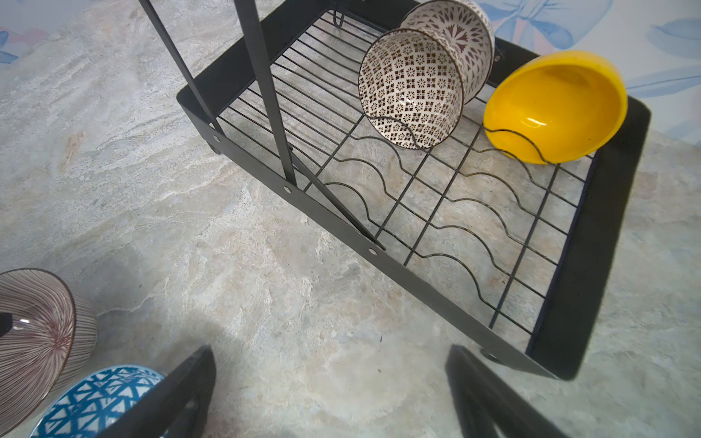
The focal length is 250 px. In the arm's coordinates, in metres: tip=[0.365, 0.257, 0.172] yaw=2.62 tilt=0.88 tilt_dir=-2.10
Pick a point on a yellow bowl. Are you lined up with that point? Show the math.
Yellow bowl: pixel (557, 103)
Going straight down, the gripper lands at: (329, 343)
Gap right in the picture ≈ 0.244 m
Gap up in the picture ≈ 0.215 m
Picture right, in the arm's axes = (cos(yaw), sin(yaw)) = (cos(2.62), sin(2.62)) = (-0.867, 0.498)
Picture up, in the arm's axes = (-sin(yaw), cos(yaw)) = (-0.498, -0.867)
Move = gap right × picture right + gap up × picture up = 0.244 × (-0.867, 0.498) + 0.215 × (-0.498, -0.867) = (-0.319, -0.065) m
Target = tip + move = (0.365, 0.257) + (-0.319, -0.065) = (0.046, 0.192) m
Distance to move = √((-0.319)² + (-0.065)²) = 0.326 m
Lined up (within 0.02 m)? 0.326 ≥ 0.02, so no
